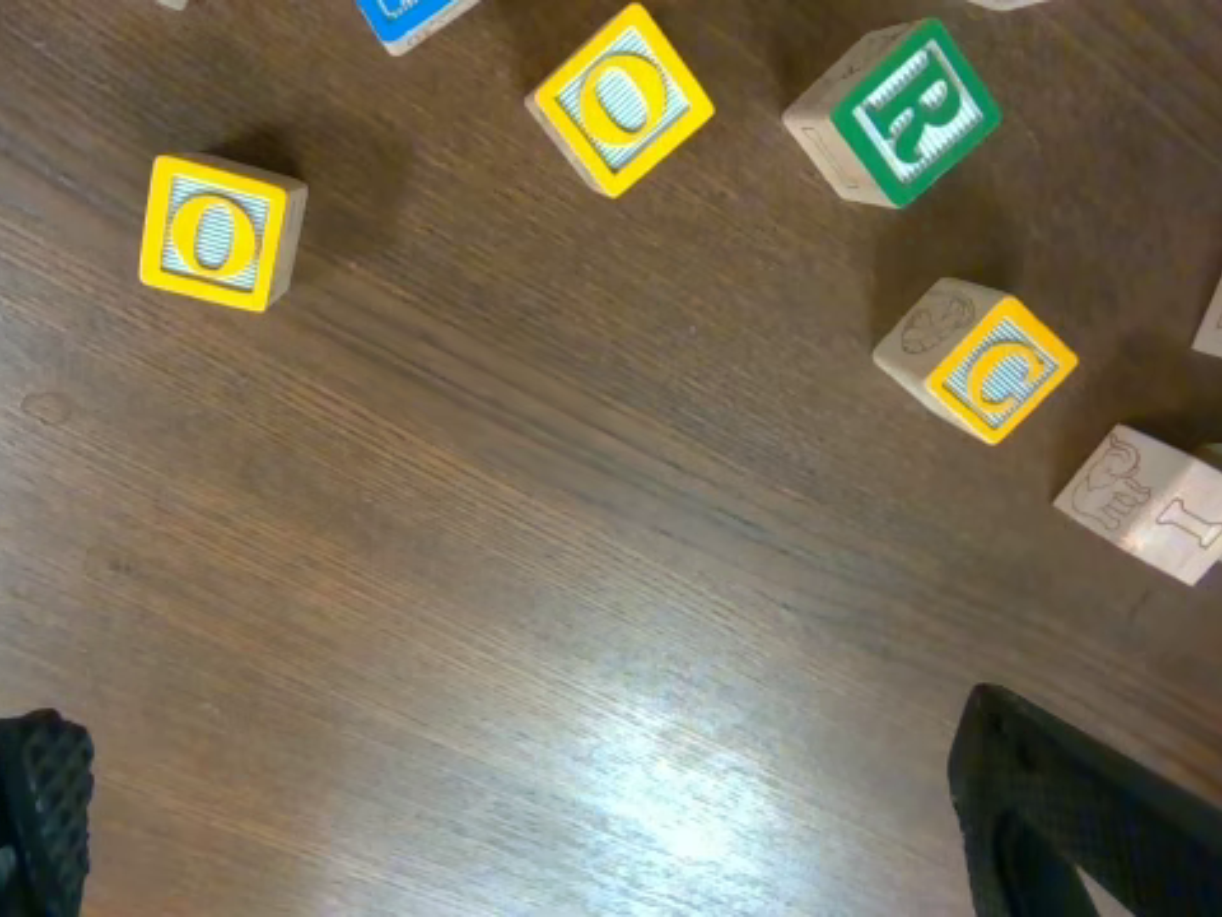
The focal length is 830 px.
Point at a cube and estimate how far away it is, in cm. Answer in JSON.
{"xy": [225, 212], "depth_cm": 18.9}
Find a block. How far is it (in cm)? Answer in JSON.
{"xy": [622, 105], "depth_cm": 18.4}
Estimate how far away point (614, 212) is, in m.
0.222
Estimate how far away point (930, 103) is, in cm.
18.6
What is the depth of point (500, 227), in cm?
22.2
